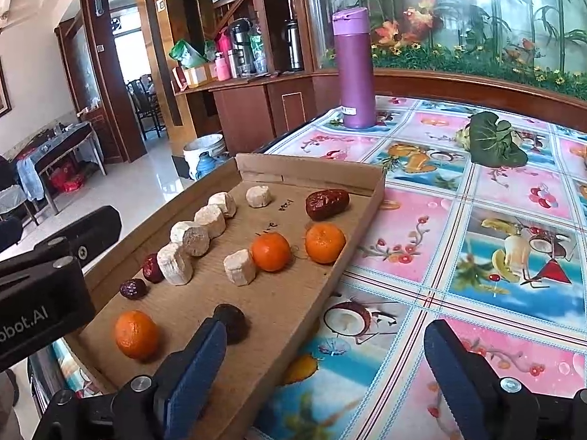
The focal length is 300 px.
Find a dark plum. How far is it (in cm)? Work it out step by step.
Location: (232, 322)
Edges: (220, 303), (243, 340)
Span in pixels = √((243 - 220)² + (340 - 303)²) = 44 px
Physical span ≈ 2.9 cm
Distance = focal length · physical span / span in pixels = 300 · 2.9 / 44 = 19.8 cm
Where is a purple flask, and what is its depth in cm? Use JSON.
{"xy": [354, 67], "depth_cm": 44.4}
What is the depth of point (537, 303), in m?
0.19
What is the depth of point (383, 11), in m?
1.05
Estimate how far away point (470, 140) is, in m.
0.36
